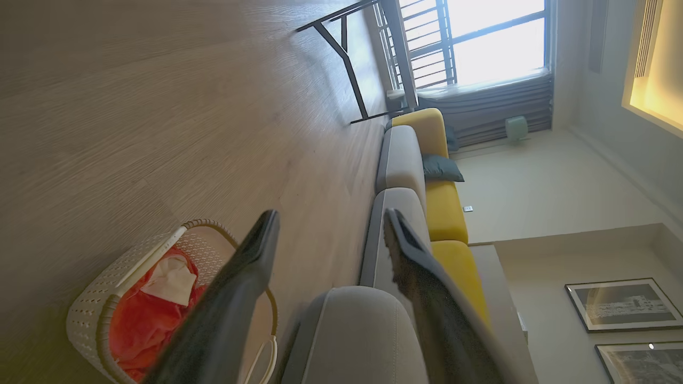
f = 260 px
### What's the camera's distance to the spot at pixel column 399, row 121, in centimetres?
Around 288.4 cm

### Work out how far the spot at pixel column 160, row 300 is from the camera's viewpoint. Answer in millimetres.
Around 389 mm

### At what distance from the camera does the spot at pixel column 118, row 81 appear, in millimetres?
Around 472 mm

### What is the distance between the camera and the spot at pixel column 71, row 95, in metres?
Around 0.399 m

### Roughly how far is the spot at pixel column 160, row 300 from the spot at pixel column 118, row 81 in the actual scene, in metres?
Around 0.403 m

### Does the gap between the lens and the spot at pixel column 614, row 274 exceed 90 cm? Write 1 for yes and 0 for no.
1

